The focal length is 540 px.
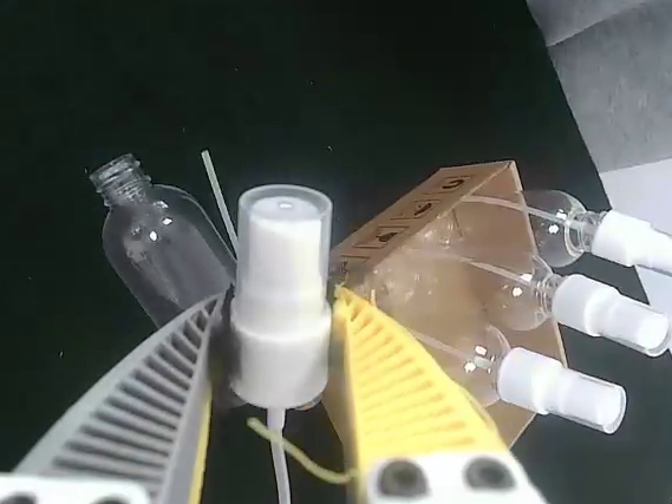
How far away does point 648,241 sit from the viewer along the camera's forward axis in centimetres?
24.6

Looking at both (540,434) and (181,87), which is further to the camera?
(540,434)

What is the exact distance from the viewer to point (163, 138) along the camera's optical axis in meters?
0.236

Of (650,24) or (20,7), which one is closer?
(20,7)

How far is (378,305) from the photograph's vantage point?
31.8 centimetres

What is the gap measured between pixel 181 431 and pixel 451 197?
0.791 feet

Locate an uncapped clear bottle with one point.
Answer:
[167,253]

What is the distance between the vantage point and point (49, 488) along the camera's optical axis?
0.069 metres

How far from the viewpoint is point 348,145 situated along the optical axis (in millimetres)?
304

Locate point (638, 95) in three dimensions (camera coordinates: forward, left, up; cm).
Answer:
(42.4, -23.3, 12.2)

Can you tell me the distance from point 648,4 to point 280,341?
0.368 metres

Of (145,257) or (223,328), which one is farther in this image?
(145,257)

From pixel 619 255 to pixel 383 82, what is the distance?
158 mm

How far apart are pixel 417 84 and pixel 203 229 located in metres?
0.187

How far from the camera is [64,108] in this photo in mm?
210

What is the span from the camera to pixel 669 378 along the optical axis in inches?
22.89

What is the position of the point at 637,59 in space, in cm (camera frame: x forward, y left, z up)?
(40.0, -22.0, 14.1)

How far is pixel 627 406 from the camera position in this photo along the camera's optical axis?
1.718 feet
